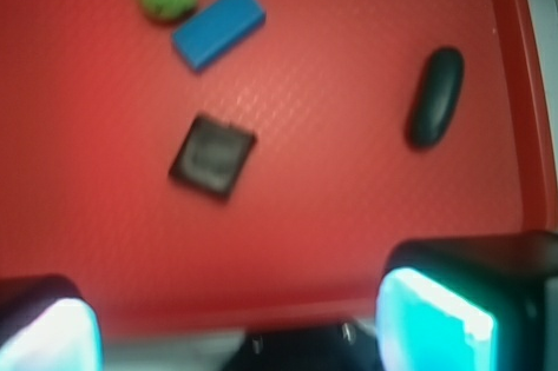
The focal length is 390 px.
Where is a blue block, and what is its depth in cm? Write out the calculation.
Location: (234, 14)
Opposite edges: (181, 55), (255, 0)
Apparent size = √((255 − 181)² + (55 − 0)²) = 92 px
Real size ≈ 6.1 cm
Depth = focal length × real size / apparent size = 390 × 6.1 / 92 = 25.9 cm
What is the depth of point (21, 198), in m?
0.264
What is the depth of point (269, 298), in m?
0.260
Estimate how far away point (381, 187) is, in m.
0.266
